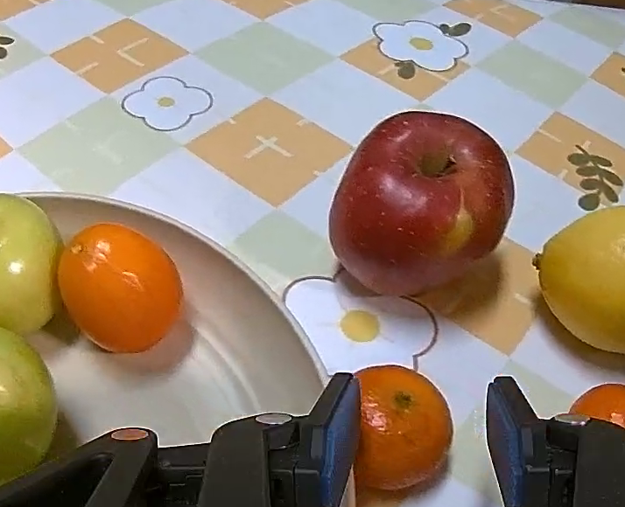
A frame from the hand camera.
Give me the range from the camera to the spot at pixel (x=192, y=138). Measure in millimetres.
Somewhere near 292 mm.

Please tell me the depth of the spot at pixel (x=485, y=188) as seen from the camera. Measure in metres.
Roughly 0.212 m from the viewpoint.

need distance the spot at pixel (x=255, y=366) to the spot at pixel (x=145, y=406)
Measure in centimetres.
Somewhere around 3.8 cm.

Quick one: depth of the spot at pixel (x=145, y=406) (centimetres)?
20.0 cm from the camera.

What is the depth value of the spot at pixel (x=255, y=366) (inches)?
It's 8.1 in away.

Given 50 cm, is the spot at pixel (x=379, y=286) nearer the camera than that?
Yes

